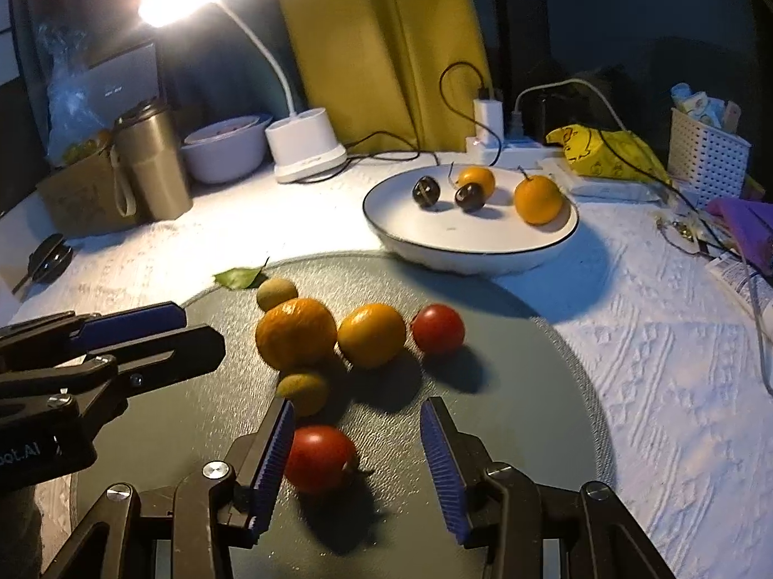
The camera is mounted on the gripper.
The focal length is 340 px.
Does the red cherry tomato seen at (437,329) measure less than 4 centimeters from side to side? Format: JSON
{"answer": true}
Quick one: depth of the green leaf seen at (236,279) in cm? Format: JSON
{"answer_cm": 26.7}
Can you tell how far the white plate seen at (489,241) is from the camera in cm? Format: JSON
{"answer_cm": 24.5}
